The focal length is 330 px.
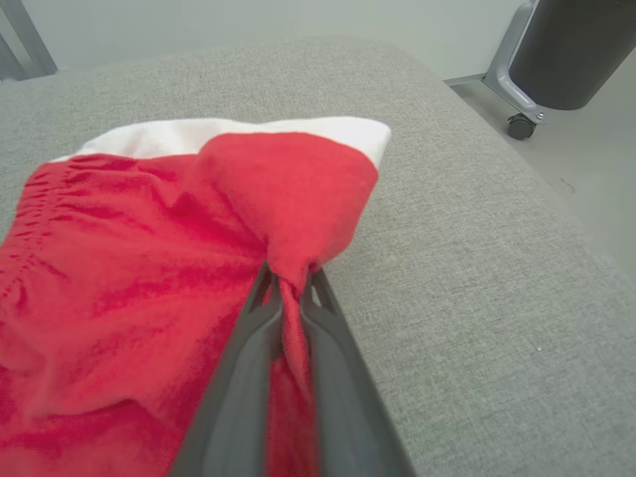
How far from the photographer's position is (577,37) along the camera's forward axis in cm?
78.4

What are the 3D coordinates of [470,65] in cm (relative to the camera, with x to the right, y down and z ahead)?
(36.8, -42.1, 82.2)

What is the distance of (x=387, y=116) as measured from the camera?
0.816 ft

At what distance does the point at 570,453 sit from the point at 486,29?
0.88 meters

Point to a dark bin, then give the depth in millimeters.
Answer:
(577, 46), 800 millimeters

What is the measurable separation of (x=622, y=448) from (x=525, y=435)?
0.04 meters

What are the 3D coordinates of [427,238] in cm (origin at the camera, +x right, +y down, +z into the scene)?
(5.9, 0.0, 18.4)

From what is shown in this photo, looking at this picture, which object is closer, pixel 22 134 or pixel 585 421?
pixel 585 421

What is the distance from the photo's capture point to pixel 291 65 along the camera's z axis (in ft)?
0.92

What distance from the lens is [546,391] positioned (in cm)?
14.5

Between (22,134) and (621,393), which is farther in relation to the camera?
(22,134)

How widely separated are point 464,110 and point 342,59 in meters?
0.12

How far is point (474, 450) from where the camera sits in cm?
12.9

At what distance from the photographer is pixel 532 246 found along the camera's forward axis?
19.1 cm

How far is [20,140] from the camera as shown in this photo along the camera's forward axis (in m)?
0.19

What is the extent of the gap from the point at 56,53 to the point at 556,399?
27.84 inches

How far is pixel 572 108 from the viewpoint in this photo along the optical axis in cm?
97.4

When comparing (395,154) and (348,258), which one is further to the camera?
(395,154)
